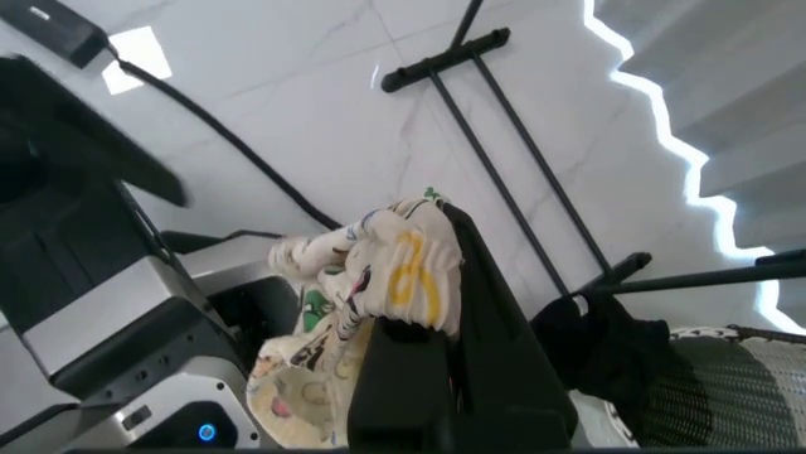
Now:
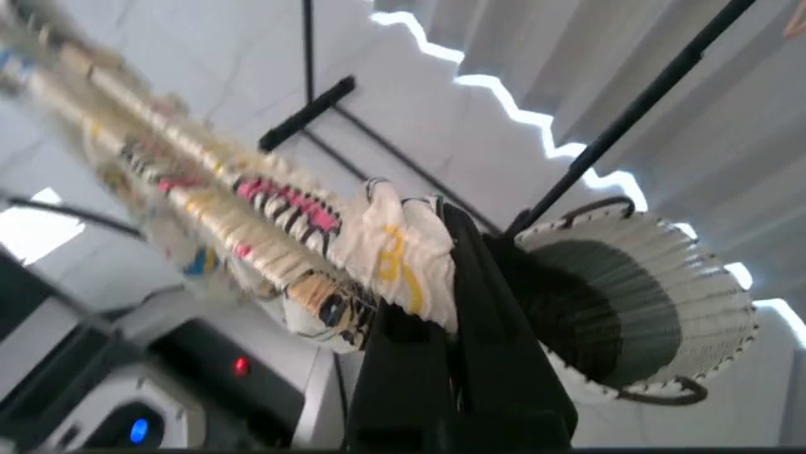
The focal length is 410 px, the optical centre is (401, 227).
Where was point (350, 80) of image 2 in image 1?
[505, 34]
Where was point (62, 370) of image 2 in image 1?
[145, 340]
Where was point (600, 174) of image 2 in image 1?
[739, 244]
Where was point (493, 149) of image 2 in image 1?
[630, 169]
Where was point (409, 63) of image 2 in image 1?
[574, 35]
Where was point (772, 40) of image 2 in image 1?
out of view
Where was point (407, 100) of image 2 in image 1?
[557, 79]
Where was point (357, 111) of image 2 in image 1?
[496, 72]
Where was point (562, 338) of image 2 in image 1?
[627, 406]
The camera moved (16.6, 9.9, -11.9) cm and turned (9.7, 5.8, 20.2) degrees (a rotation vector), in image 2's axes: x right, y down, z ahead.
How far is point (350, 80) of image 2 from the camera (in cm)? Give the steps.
Match in image 1: (505, 34)
Lens distortion: small
With the camera's turn undone = (505, 34) rotated by (-9.7, -5.8, -20.2) degrees = (402, 99)
Shift in x = 402 - 350 = 52 px
Pixels from centre = 402 - 401 = 1 px
Depth = (focal length * move right - pixels from centre * move ahead) / shift = (410 * 16.6 - 1 * (-11.9)) / 52 = (6806 - (-11.9)) / 52 = 6817.9 / 52 = 131.1 cm
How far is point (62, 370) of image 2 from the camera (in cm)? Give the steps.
Match in image 1: (145, 340)
Lens distortion: small
With the camera's turn undone = (145, 340) rotated by (-9.7, -5.8, -20.2) degrees = (136, 535)
Shift in y = 535 - 370 = 165 px
Pixels from centre = 535 - 227 = 308 px
Depth = (focal length * move down - pixels from centre * move ahead) / shift = (410 * 9.9 - 308 * (-11.9)) / 165 = (4059 - (-3665.2)) / 165 = 7724.2 / 165 = 46.8 cm
